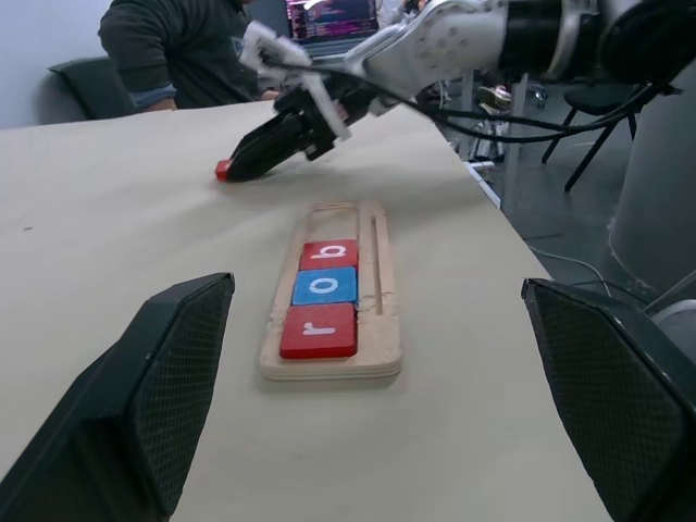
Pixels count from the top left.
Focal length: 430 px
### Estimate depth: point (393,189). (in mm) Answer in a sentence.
The camera sees point (393,189) at a depth of 342 millimetres.

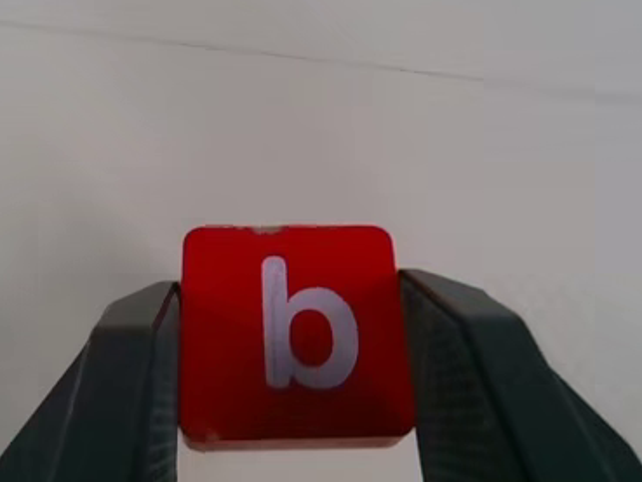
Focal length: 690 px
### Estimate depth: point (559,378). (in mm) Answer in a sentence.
The camera sees point (559,378) at a depth of 70 millimetres.

